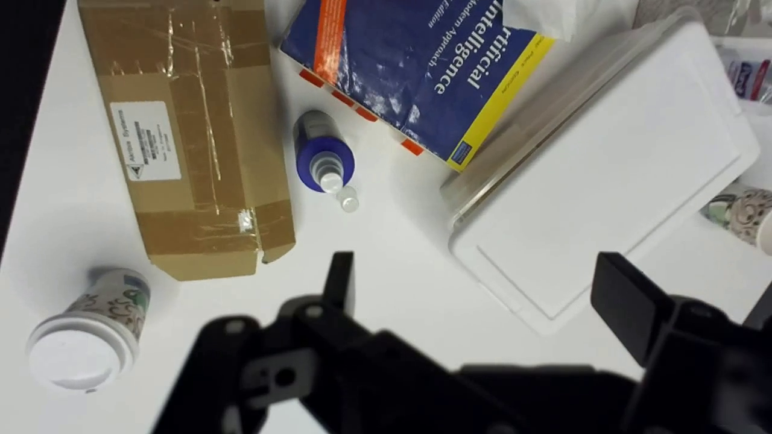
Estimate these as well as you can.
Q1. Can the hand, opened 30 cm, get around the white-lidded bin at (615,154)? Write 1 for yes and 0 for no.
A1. 1

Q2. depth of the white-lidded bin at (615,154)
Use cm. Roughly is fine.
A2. About 46 cm from the camera.

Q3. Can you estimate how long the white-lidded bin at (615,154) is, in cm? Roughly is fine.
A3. Around 33 cm long.

